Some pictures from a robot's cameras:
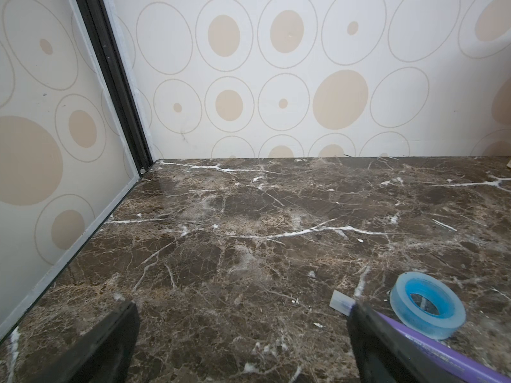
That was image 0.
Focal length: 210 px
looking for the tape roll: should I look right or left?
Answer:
right
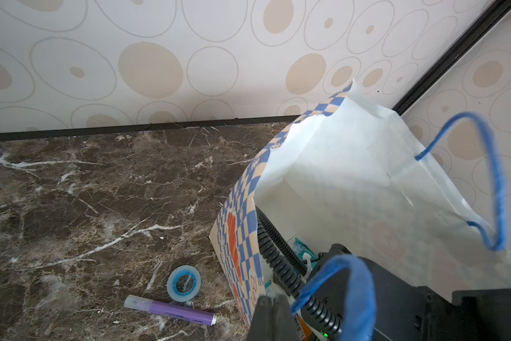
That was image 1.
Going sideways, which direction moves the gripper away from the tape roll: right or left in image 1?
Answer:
right
